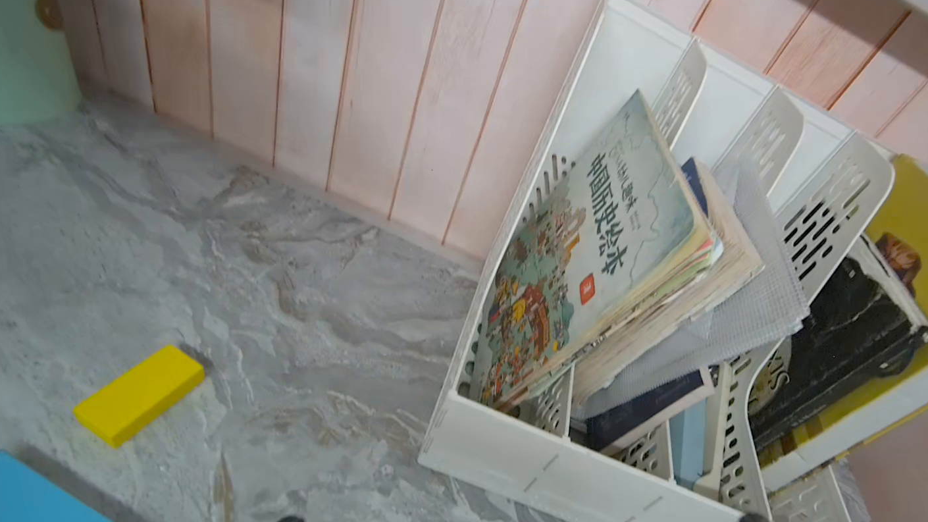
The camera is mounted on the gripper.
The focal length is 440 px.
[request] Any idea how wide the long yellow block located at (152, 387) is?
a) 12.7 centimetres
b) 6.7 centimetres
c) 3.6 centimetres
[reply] c) 3.6 centimetres
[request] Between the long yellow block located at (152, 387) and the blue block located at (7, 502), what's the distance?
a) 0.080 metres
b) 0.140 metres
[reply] a) 0.080 metres
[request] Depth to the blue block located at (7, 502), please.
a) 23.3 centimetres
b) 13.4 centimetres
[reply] a) 23.3 centimetres
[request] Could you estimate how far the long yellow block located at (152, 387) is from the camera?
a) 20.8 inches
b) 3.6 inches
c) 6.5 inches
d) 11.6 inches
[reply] d) 11.6 inches
